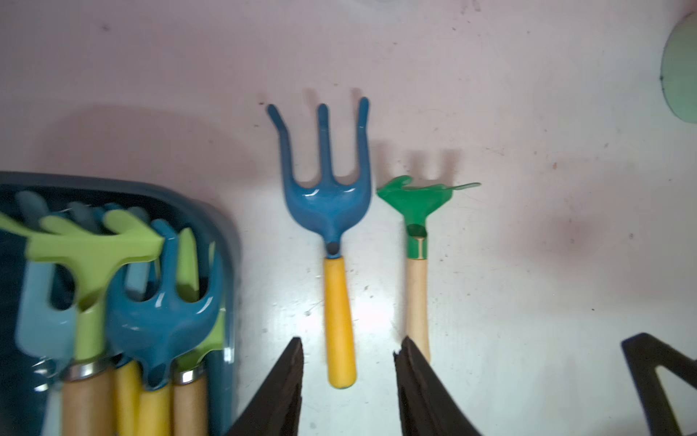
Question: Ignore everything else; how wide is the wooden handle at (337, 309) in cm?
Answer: 2.2 cm

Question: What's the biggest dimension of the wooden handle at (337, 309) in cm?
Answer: 10.1 cm

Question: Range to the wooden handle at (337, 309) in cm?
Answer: 19.8 cm

